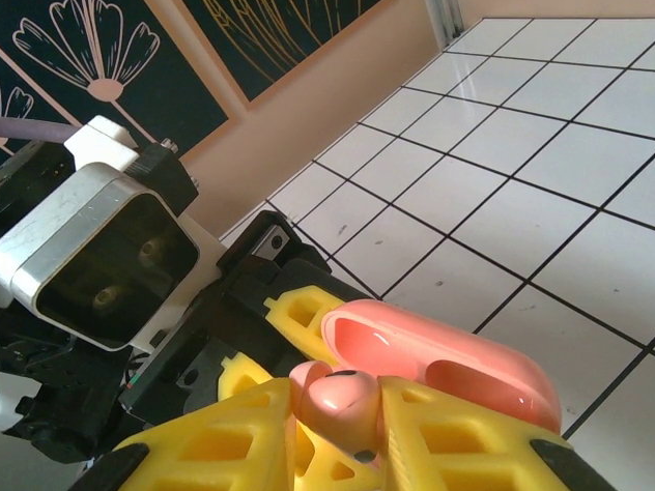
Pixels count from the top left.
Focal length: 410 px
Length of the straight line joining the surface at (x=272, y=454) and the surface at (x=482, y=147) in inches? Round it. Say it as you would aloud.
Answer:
twenty inches
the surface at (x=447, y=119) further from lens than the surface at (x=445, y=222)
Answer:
yes
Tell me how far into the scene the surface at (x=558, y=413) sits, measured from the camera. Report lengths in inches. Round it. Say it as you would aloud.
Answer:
three inches
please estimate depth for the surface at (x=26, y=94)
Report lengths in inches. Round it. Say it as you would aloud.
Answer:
twenty inches
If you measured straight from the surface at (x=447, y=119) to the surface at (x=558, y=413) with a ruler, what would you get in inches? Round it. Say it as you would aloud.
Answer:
twenty-two inches
